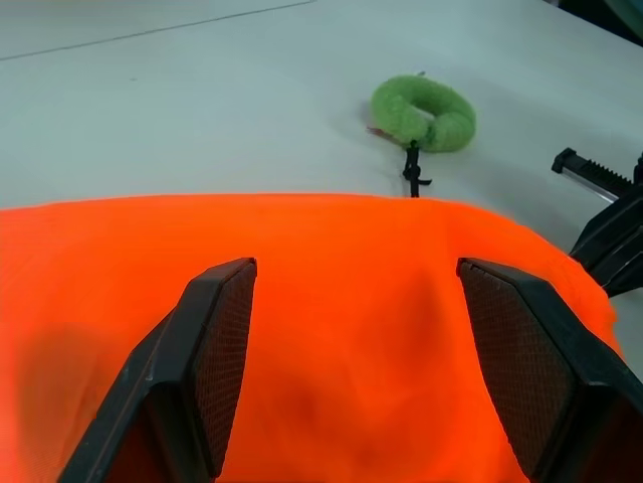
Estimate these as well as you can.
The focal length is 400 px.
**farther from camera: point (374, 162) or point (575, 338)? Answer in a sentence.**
Between point (374, 162) and point (575, 338), the object deeper in the scene is point (374, 162).

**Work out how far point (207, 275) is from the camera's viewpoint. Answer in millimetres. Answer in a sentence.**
Looking through the camera, point (207, 275) is about 84 millimetres away.

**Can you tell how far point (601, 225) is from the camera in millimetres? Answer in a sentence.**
The range from the camera to point (601, 225) is 164 millimetres.

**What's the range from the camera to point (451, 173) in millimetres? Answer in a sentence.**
Looking through the camera, point (451, 173) is about 258 millimetres away.

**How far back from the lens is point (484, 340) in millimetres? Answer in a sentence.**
In camera coordinates, point (484, 340) has a depth of 89 millimetres.

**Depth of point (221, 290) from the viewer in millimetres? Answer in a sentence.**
The distance between the camera and point (221, 290) comes out to 77 millimetres.

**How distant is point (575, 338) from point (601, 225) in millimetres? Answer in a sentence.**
The distance of point (601, 225) from point (575, 338) is about 126 millimetres.

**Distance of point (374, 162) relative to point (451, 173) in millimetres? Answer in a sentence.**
Measured in 3D, the distance from point (451, 173) to point (374, 162) is 53 millimetres.

